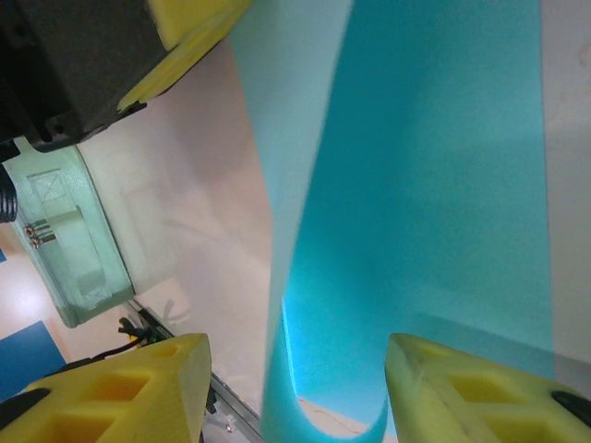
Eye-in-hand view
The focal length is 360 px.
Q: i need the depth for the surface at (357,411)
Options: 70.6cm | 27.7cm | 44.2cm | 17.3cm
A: 17.3cm
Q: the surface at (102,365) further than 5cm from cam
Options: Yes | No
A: Yes
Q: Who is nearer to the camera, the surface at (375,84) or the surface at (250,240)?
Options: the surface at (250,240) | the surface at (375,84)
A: the surface at (375,84)
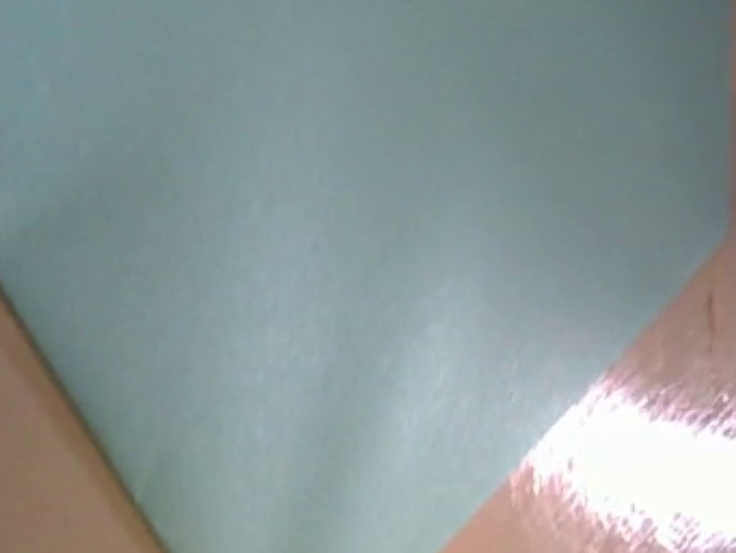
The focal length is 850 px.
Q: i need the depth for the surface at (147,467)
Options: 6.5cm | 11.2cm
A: 6.5cm
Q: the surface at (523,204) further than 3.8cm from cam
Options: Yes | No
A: Yes
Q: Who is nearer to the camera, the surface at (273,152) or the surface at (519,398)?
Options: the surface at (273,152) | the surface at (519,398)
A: the surface at (273,152)
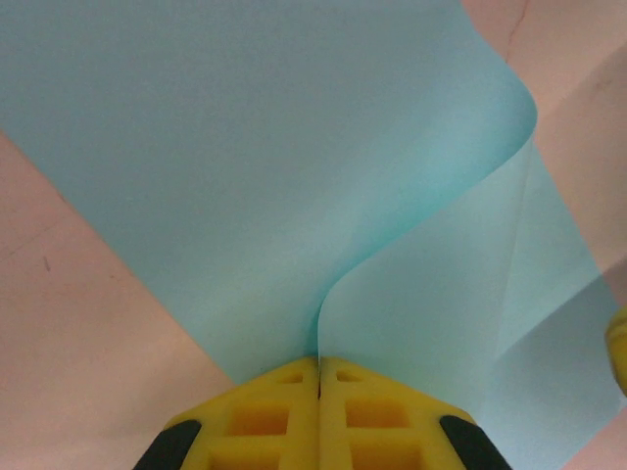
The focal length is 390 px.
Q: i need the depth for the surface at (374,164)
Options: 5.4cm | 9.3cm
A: 9.3cm
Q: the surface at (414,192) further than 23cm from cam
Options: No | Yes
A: No
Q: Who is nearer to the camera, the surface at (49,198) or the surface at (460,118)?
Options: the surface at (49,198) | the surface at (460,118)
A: the surface at (49,198)
